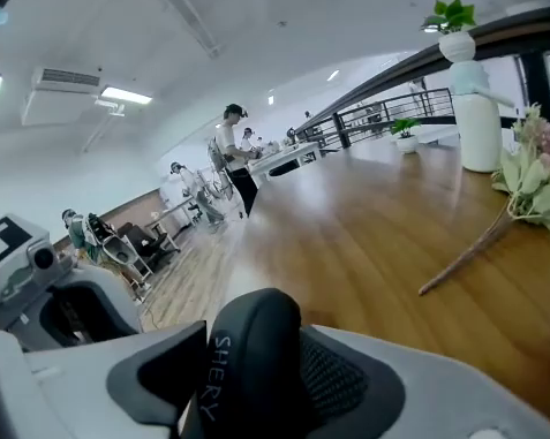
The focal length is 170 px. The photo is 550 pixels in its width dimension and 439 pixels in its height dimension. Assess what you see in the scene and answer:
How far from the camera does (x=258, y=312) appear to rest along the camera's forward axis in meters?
0.095

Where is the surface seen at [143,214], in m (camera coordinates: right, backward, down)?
(-3.150, -3.545, -0.191)

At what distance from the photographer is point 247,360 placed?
7.2 cm

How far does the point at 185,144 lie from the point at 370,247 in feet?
15.951

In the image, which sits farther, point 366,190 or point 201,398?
point 366,190

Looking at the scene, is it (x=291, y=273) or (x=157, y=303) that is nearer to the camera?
(x=291, y=273)

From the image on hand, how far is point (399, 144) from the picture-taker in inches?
16.60

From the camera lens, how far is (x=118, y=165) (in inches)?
121.16

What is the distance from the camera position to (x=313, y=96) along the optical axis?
3674mm

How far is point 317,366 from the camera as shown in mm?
67

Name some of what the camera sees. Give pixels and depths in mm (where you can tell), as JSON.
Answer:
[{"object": "case", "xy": [247, 390], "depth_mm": 61}, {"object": "table", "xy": [402, 229], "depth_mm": 187}, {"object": "white bottle", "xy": [479, 114]}, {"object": "flower sprig", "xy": [530, 198]}]

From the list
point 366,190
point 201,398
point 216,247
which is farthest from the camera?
point 216,247

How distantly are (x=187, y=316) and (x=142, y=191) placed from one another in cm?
382.8

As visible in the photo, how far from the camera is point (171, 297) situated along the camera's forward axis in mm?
1703

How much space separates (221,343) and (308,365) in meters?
0.049

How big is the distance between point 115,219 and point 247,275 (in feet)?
13.542

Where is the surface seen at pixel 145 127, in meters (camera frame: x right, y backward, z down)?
(-3.131, -3.498, -2.438)

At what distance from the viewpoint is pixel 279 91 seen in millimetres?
3577
